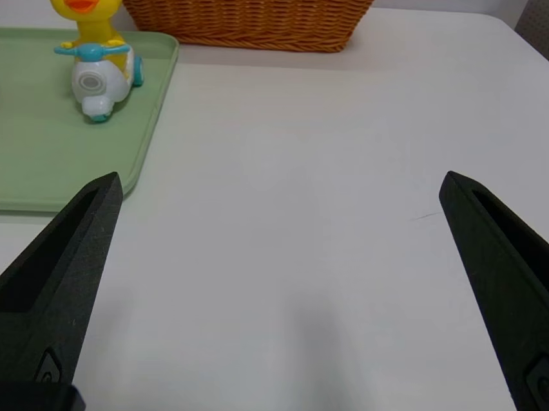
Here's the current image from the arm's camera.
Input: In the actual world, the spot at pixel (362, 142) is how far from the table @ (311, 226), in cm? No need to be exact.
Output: 11 cm
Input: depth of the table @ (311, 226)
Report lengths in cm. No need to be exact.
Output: 26 cm
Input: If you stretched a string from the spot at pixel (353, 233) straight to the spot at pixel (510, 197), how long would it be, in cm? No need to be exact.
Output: 12 cm
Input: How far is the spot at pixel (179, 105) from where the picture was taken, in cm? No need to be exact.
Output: 35 cm
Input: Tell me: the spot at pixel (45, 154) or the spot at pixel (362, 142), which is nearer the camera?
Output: the spot at pixel (45, 154)
